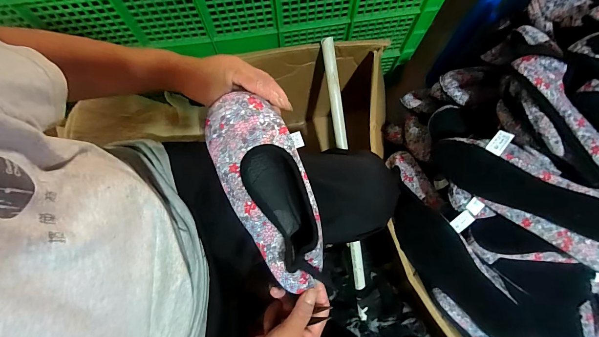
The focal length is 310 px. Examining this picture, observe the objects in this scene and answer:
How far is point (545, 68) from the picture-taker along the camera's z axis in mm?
441

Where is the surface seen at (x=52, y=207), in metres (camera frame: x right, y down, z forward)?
(-0.195, 0.031, 0.243)

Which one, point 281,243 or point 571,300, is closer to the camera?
point 281,243

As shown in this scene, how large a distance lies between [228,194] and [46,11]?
49.5 centimetres

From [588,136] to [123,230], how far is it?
606 millimetres

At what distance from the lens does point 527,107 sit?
47.1 centimetres

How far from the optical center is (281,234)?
14.23 inches

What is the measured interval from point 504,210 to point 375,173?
0.800 feet

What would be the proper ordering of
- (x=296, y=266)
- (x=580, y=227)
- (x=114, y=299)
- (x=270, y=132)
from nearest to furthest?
(x=114, y=299) → (x=296, y=266) → (x=270, y=132) → (x=580, y=227)

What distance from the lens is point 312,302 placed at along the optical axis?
1.231 feet

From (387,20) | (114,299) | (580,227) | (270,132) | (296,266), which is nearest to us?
(114,299)

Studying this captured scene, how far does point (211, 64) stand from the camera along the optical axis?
0.38 m

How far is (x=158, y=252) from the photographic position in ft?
1.14

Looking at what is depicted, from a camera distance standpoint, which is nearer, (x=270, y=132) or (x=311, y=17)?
(x=270, y=132)

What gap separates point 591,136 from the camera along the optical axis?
43.7cm

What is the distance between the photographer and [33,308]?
208mm

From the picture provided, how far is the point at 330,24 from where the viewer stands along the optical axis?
26.07 inches

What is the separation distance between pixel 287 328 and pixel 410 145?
18.51 inches

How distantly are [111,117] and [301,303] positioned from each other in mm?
447

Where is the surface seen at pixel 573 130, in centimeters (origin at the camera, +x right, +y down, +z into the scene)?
(39.0, -5.5, 43.8)

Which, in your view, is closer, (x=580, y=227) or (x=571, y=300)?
(x=580, y=227)

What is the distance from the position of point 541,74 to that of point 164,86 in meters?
0.52

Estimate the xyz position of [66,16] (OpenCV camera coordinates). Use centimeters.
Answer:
(-41.6, -27.2, 55.0)
